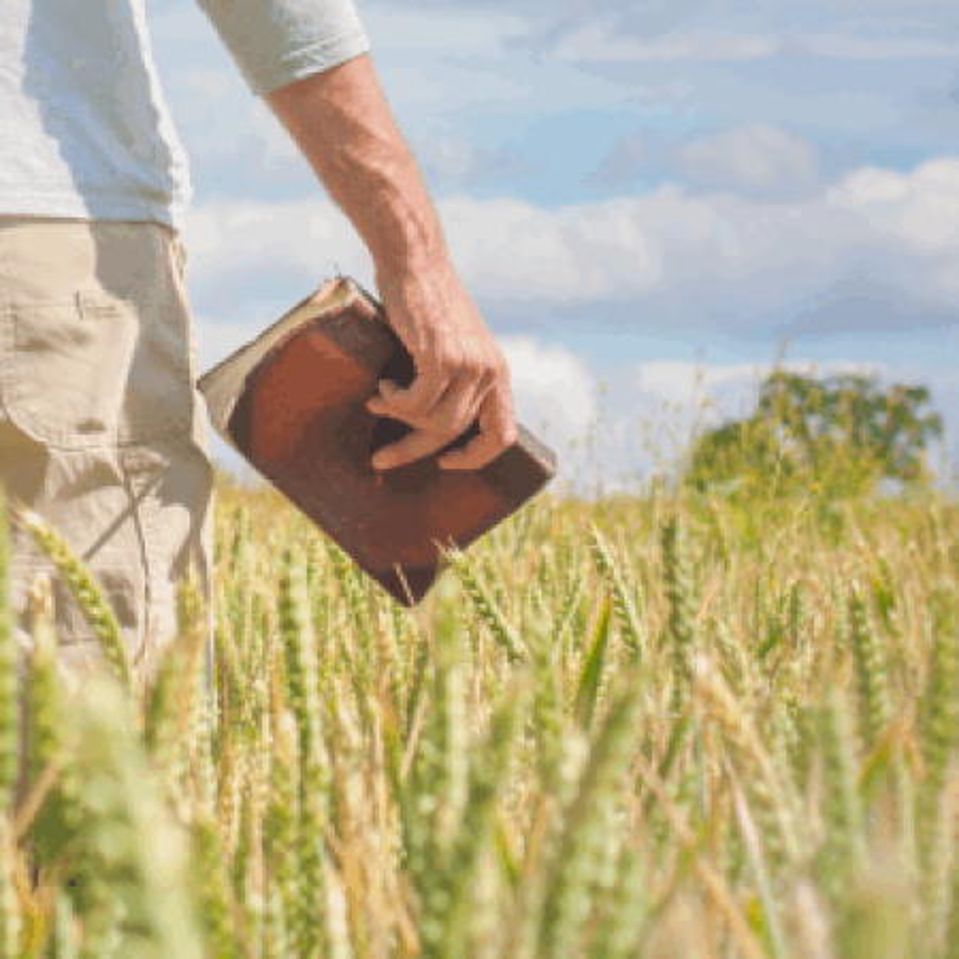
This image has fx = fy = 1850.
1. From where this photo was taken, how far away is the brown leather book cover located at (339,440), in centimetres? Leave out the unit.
131.6
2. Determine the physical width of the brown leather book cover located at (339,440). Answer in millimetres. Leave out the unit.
130
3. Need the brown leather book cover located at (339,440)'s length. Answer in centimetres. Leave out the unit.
21.0
